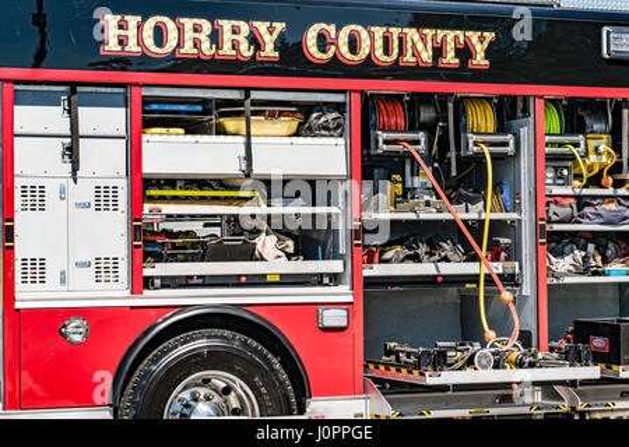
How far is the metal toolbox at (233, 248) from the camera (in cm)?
1303.9
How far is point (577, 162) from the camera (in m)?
14.719
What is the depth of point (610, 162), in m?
15.094
